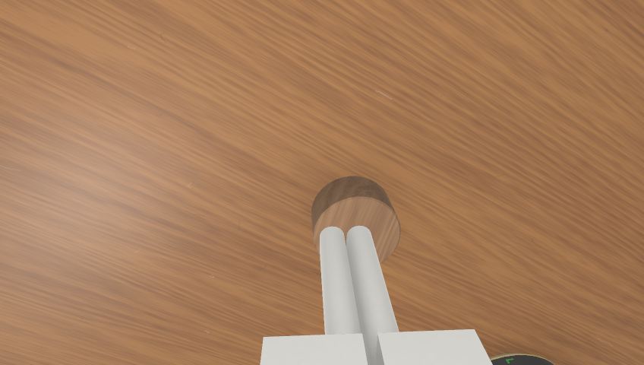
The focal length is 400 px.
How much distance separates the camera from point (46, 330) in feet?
0.671

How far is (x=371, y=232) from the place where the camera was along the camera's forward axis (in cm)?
16.7

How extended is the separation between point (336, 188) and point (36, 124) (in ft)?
0.407

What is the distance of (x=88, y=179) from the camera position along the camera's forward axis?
6.72 inches

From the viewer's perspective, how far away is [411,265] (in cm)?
20.2

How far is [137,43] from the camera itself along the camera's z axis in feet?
0.488

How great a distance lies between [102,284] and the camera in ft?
0.638

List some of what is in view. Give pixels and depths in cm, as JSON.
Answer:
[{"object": "cylinder", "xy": [357, 209], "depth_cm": 16.1}]

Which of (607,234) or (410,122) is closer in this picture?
(410,122)

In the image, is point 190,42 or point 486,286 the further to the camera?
point 486,286

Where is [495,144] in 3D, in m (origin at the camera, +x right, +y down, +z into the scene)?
(0.077, -0.017, 0.176)

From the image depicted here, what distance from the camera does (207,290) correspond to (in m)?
0.200

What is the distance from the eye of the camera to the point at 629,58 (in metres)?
0.164

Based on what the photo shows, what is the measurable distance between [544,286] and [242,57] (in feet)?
0.635

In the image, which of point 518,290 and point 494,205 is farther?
point 518,290

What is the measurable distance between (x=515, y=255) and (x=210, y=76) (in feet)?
0.560

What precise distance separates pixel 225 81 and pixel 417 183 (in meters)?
0.095

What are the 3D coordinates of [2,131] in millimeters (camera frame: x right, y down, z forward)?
(-128, -20, 159)
